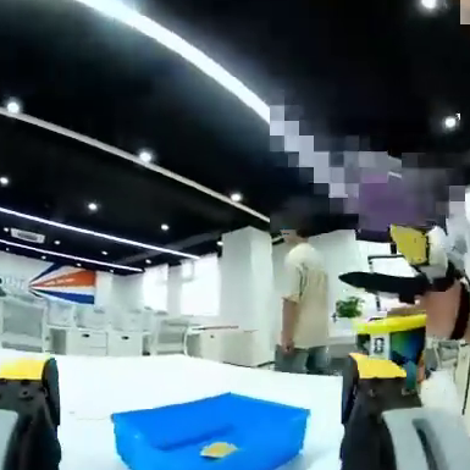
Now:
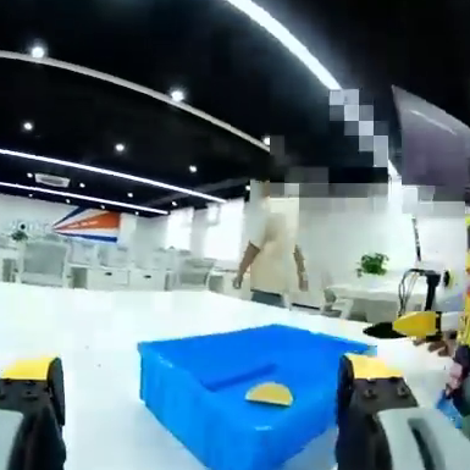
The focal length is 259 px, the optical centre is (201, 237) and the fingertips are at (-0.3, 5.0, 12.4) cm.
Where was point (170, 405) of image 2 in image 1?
[140, 460]
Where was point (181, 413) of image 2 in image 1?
[150, 465]
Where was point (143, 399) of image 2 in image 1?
[119, 455]
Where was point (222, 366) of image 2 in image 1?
[179, 432]
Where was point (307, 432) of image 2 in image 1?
out of view
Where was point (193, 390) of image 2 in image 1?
[156, 450]
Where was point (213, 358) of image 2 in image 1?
[172, 425]
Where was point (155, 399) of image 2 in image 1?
[128, 455]
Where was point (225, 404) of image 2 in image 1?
[181, 459]
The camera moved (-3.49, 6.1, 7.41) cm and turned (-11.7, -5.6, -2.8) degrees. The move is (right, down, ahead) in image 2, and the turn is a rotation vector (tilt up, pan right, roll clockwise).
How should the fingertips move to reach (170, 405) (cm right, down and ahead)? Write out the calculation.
Same point in image 1: (140, 460)
Lens distortion: too large to triangulate
Depth ≈ 18.9 cm
Right of the camera ≈ -2.7 cm
Down from the camera ≈ 14.6 cm
From the fingertips = (right, down, depth) − fingertips = (-2.7, 14.6, 18.9) − (-0.3, 5.0, 12.4) = (-2.4, 9.6, 6.5) cm
Is that point where the fingertips would close? no
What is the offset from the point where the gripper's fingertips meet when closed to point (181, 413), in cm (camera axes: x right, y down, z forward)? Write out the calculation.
Same point in image 1: (150, 465)
Lens distortion: too large to triangulate
Depth ≈ 17.4 cm
Right of the camera ≈ -1.6 cm
Down from the camera ≈ 14.2 cm
From the fingertips = (right, down, depth) − fingertips = (-1.6, 14.2, 17.4) − (-0.3, 5.0, 12.4) = (-1.3, 9.2, 5.0) cm
Is that point where the fingertips would close? no
